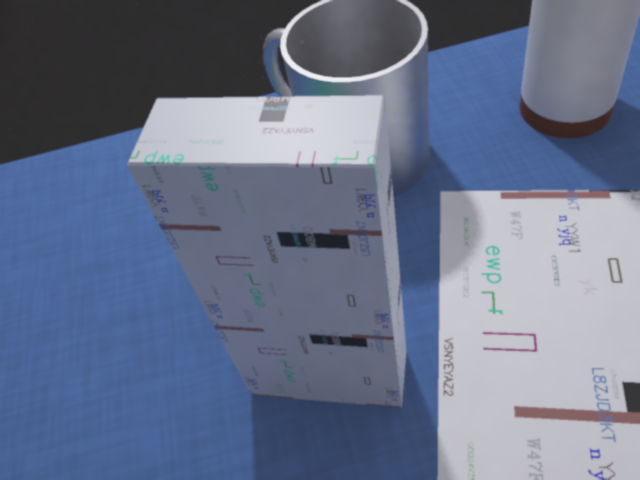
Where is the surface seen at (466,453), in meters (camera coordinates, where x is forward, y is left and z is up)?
(0.329, -0.075, -0.109)

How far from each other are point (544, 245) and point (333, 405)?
0.16 metres

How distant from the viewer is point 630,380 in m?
0.34

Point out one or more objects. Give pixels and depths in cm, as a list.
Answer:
- mug (360, 52): 44.6 cm

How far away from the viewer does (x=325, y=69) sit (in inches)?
17.68

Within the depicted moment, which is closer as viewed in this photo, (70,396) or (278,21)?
(70,396)

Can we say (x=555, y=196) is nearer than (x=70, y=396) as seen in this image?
No

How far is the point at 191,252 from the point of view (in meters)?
0.26

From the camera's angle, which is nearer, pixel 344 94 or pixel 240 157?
pixel 240 157

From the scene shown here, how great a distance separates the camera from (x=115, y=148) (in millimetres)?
516

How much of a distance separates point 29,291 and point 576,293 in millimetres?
353

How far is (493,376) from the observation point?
0.35 meters

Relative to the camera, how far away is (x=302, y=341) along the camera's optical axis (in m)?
0.30

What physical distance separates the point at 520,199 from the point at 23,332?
1.101ft

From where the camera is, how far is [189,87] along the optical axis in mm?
1802

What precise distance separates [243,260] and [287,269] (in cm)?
1.8

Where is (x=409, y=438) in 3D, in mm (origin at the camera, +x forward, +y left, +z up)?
(338, -47, -104)

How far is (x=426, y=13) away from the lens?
1853mm
